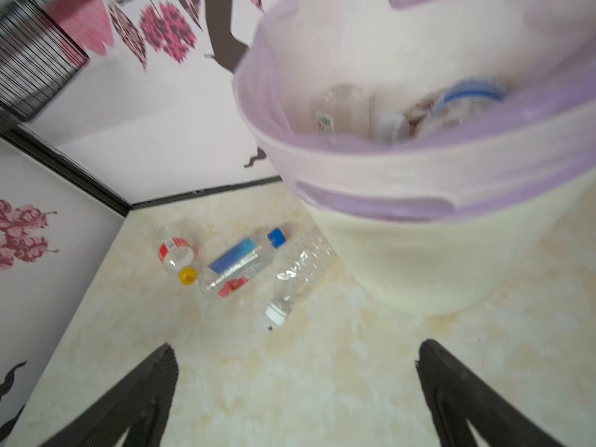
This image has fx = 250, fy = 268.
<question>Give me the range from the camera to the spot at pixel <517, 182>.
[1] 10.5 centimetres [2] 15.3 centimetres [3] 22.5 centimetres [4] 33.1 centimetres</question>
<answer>1</answer>
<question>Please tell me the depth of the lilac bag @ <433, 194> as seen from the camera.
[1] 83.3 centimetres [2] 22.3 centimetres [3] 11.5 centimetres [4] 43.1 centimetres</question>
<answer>3</answer>
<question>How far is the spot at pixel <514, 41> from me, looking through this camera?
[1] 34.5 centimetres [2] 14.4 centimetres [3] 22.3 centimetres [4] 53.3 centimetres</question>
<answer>3</answer>
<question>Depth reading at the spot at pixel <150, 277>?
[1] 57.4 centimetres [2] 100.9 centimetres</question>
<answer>1</answer>
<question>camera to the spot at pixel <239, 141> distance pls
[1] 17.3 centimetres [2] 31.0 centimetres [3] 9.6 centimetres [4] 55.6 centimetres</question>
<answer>4</answer>
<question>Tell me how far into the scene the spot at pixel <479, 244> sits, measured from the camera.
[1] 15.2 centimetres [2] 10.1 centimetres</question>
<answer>1</answer>
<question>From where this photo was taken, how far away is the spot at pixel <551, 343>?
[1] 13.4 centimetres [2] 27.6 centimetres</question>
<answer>2</answer>
